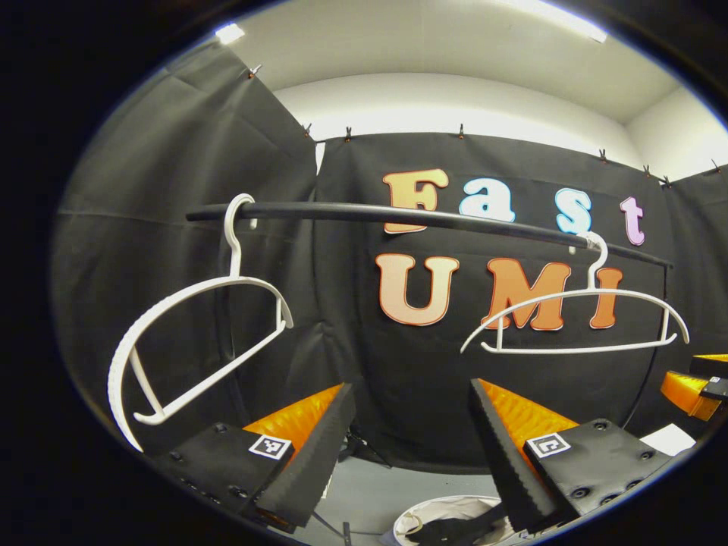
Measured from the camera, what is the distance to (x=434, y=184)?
1.016 meters

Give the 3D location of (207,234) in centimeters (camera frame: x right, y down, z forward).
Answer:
(-48.9, -13.0, 62.4)

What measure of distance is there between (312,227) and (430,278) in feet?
1.956

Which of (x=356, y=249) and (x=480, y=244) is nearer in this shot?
(x=480, y=244)

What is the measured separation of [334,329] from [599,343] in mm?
1204

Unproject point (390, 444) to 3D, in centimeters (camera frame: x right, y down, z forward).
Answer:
(9.1, 111.3, 105.4)

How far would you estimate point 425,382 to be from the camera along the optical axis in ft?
3.226

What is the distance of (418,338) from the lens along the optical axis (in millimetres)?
994

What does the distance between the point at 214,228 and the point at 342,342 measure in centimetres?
79.1

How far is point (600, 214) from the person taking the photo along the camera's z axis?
25.14 inches

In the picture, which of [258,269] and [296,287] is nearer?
[258,269]

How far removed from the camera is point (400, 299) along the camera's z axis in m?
1.024

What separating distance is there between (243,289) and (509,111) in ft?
5.358

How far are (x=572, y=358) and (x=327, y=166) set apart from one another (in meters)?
1.613

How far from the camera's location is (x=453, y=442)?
0.942 m

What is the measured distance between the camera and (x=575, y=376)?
650mm

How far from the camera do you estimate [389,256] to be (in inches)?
41.03

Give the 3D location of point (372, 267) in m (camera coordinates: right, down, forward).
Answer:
(0.038, -0.029, 1.088)

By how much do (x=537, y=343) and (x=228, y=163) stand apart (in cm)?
142.1

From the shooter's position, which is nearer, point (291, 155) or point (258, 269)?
point (258, 269)

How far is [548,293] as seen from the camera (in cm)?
74.7
